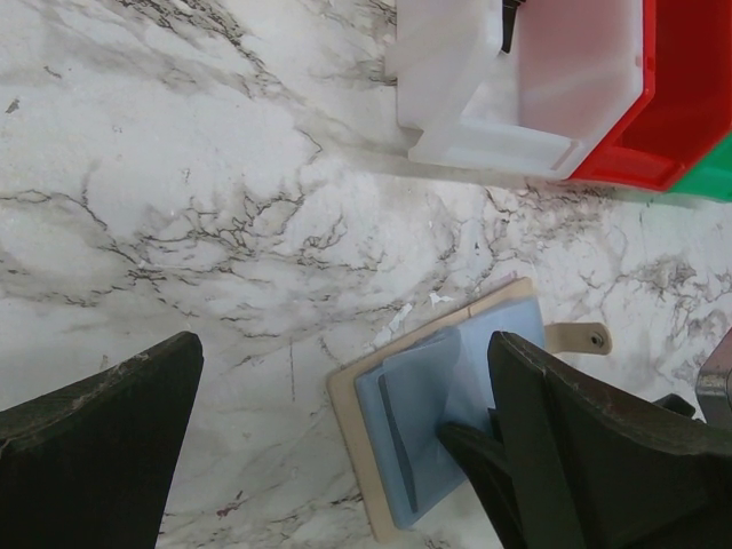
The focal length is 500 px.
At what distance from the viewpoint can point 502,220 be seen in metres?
0.322

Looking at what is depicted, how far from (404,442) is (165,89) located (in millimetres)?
209

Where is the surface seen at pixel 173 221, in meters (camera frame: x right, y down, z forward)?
(-0.083, -0.023, 0.213)

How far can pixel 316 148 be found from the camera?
25.0cm

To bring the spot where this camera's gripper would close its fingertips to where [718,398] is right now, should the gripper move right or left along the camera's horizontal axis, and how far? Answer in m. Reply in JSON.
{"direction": "right", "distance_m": 0.109}

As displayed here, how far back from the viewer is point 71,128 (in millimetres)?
193

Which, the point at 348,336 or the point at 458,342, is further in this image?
the point at 458,342

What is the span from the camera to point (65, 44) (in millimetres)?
192

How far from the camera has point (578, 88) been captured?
29.0 cm

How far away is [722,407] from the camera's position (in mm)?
142

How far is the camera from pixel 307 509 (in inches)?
9.79

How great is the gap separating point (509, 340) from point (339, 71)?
0.181 meters

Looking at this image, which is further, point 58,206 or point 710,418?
point 58,206

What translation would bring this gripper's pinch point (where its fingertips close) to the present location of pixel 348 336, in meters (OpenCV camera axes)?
(-0.004, 0.012, 0.112)

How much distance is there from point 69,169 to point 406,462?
21.6 centimetres

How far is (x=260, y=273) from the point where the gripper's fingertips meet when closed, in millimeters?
99

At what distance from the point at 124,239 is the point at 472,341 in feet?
0.650

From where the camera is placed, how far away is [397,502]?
0.275 meters

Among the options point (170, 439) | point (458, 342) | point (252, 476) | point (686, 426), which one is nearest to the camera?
point (686, 426)

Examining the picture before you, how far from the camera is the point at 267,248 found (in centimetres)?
23.6

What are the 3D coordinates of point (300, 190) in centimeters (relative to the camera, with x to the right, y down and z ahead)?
(-3.2, -4.1, 24.6)

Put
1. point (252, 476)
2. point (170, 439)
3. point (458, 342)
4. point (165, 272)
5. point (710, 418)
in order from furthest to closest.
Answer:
point (458, 342), point (252, 476), point (165, 272), point (710, 418), point (170, 439)

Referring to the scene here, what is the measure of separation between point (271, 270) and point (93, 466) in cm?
15.3

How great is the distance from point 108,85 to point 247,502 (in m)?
0.193

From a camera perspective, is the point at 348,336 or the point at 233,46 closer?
the point at 233,46

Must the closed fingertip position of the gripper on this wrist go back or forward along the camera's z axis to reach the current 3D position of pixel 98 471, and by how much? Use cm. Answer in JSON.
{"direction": "back", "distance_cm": 5.9}

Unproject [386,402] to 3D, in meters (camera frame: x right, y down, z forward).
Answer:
(0.011, 0.069, 0.266)
